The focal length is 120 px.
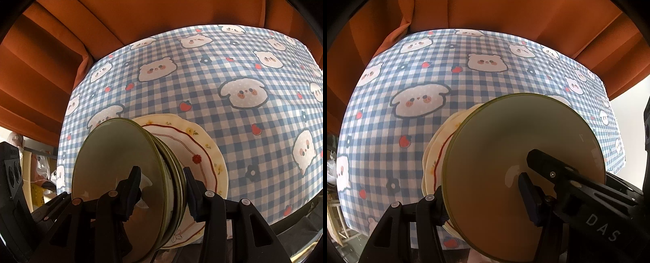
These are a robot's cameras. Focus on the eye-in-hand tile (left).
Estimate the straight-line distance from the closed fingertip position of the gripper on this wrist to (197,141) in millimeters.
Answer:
66

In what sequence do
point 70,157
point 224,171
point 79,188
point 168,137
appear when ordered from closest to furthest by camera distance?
point 79,188 → point 224,171 → point 168,137 → point 70,157

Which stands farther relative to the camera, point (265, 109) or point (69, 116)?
point (69, 116)

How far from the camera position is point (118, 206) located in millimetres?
67

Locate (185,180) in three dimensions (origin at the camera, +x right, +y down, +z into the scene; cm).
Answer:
(2.0, 3.3, 9.4)

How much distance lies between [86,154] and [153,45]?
381 mm

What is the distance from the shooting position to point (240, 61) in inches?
8.56

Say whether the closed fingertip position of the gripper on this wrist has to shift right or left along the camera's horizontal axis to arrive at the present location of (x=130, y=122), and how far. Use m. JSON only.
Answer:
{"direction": "left", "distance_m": 0.026}

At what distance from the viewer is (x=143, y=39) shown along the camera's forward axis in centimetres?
35.1

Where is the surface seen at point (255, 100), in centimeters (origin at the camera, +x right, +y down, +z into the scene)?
(18.9, -7.5, 18.6)

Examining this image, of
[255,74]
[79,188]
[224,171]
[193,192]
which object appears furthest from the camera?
[255,74]

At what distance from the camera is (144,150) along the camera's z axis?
4.63 inches

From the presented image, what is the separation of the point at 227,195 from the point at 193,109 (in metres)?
0.163

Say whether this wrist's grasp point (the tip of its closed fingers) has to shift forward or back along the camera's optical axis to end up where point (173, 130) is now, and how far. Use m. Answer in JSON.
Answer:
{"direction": "forward", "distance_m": 0.037}

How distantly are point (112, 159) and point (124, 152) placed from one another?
1.8cm

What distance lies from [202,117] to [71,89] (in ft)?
1.940

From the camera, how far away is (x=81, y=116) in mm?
323

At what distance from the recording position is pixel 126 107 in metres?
0.271

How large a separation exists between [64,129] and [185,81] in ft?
1.383

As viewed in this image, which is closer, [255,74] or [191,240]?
[191,240]

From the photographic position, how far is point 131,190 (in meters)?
0.081

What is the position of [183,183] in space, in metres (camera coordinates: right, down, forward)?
(0.017, 0.035, 0.090)

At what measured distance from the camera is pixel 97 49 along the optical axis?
0.345m

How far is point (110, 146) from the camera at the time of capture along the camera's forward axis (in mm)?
124

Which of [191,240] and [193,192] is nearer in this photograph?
[193,192]

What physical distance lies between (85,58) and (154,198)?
510 mm

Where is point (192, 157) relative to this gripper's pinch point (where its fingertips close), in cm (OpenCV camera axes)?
(3.9, -1.3, 2.3)
